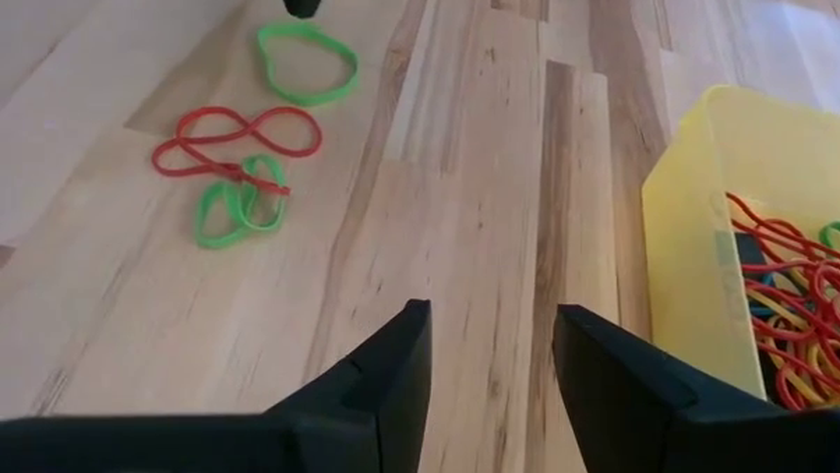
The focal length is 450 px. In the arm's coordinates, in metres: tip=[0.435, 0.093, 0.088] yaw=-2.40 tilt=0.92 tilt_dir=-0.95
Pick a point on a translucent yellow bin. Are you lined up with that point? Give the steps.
Translucent yellow bin: pixel (776, 152)
Spot straight below the gripper: (443, 399)
Error right in the image ≈ 0.178 m
Error up in the image ≈ 0.131 m
Image right, in the arm's axes = (cos(yaw), sin(yaw)) = (cos(-2.40), sin(-2.40)) = (-0.737, -0.675)
Image up, in the arm's axes = (-sin(yaw), cos(yaw)) = (0.675, -0.737)
Move = error right × image right + error up × image up = 0.178 × (-0.737, -0.675) + 0.131 × (0.675, -0.737) = (-0.043, -0.217) m
New position = tip + move = (0.435, 0.093) + (-0.043, -0.217) = (0.392, -0.124) m
Distance to move = √((-0.043)² + (-0.217)²) = 0.221 m
Lined up (within 0.02 m)? 0.221 ≥ 0.02, so no
